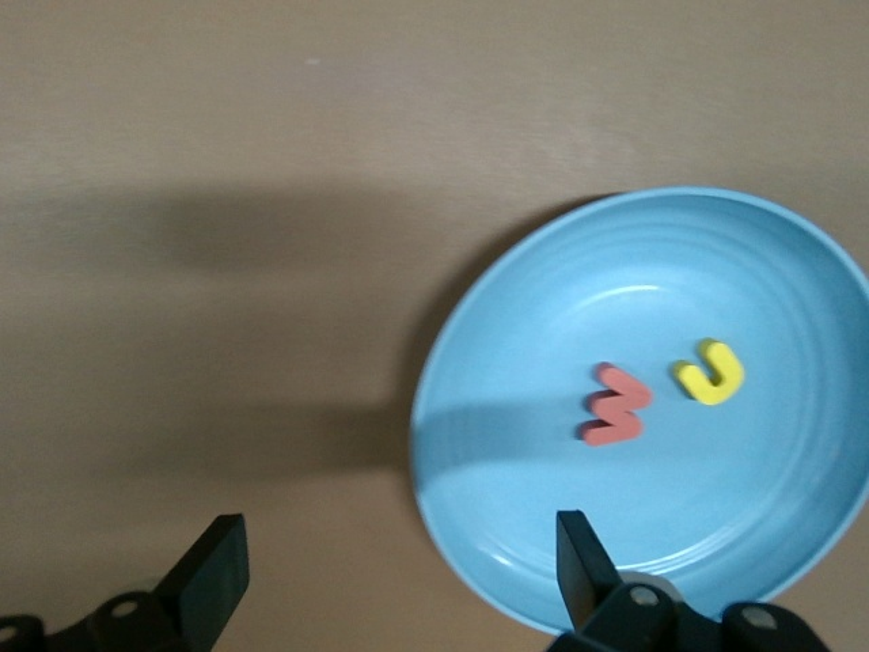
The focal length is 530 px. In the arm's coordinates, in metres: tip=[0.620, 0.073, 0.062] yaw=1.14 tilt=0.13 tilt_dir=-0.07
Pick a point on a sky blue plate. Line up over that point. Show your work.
Sky blue plate: pixel (652, 409)
Spot straight below the gripper: (404, 432)
Offset right in the image ≈ 0.107 m
Offset up in the image ≈ 0.009 m
Image right, in the arm's axes = (cos(yaw), sin(yaw)) = (cos(1.14), sin(1.14)) = (0.418, 0.909)
Image up, in the arm's axes = (-sin(yaw), cos(yaw)) = (-0.909, 0.418)
Move = offset right × image right + offset up × image up = 0.107 × (0.418, 0.909) + 0.009 × (-0.909, 0.418) = (0.037, 0.101) m
New position = tip + move = (0.620, 0.073) + (0.037, 0.101) = (0.657, 0.174) m
Distance to move = √(0.037² + 0.101²) = 0.108 m
Lined up to begin with (within 0.02 m)? 0.108 ≥ 0.02, so no
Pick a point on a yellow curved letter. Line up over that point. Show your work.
Yellow curved letter: pixel (725, 385)
Spot straight below the gripper: (404, 432)
Offset right in the image ≈ 0.134 m
Offset up in the image ≈ 0.021 m
Image right, in the arm's axes = (cos(yaw), sin(yaw)) = (cos(1.14), sin(1.14)) = (0.418, 0.909)
Image up, in the arm's axes = (-sin(yaw), cos(yaw)) = (-0.909, 0.418)
Move = offset right × image right + offset up × image up = 0.134 × (0.418, 0.909) + 0.021 × (-0.909, 0.418) = (0.037, 0.131) m
New position = tip + move = (0.620, 0.073) + (0.037, 0.131) = (0.657, 0.204) m
Distance to move = √(0.037² + 0.131²) = 0.136 m
Lined up to begin with (within 0.02 m)? 0.136 ≥ 0.02, so no
